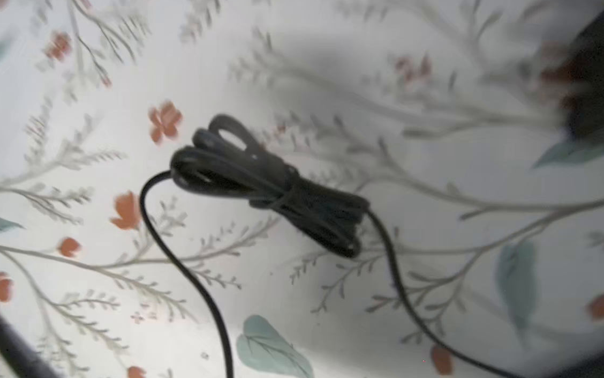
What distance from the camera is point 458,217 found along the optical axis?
13.9 cm

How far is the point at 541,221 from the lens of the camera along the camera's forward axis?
0.138 metres

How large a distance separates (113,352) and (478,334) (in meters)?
0.138

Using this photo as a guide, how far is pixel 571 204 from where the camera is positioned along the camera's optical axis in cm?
13.8

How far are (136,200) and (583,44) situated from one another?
170mm

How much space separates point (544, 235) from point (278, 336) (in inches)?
3.75

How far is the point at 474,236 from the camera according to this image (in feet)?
0.452

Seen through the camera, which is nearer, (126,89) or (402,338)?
(402,338)

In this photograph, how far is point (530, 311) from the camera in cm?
13.3

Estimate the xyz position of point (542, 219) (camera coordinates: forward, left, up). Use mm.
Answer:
(138, -77, -10)

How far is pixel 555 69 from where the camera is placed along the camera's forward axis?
0.146 m

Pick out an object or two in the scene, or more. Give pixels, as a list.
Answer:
- thin cord (270, 187)

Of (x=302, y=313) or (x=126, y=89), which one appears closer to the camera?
(x=302, y=313)

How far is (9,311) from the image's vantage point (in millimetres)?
141

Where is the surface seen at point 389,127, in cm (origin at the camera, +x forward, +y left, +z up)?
(14.6, -3.1, 2.1)

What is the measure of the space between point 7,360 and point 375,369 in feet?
0.504

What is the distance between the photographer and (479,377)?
0.130m
